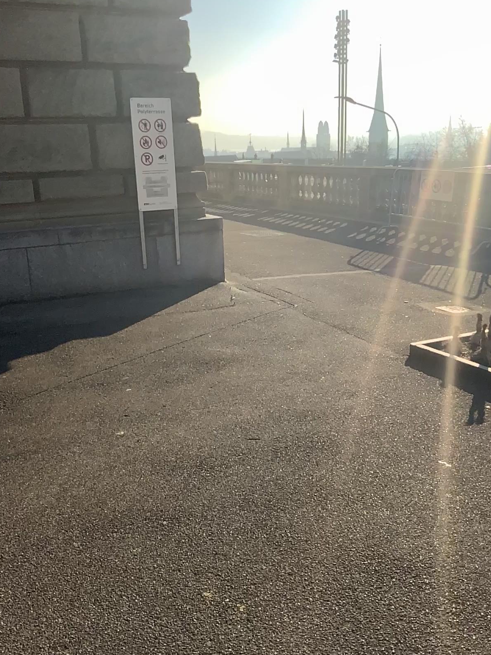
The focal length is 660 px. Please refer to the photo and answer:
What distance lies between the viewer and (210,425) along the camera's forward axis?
368cm

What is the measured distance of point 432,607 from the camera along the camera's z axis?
2185 mm

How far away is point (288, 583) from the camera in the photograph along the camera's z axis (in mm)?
2330

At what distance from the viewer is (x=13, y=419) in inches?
147

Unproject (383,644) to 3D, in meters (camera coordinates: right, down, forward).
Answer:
(0.42, 0.97, 2.03)

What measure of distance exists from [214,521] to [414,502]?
86cm

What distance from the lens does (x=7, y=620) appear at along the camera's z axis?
7.12 ft

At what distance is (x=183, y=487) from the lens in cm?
301

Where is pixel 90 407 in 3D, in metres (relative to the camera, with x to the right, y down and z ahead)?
(-0.92, 0.47, 3.91)

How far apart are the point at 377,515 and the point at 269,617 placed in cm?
77

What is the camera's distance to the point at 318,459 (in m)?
3.26

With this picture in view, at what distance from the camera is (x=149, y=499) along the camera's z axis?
2904 millimetres

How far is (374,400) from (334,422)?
0.46 metres

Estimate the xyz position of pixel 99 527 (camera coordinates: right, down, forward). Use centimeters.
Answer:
(-59, 81, 269)

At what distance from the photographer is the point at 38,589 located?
7.61 ft
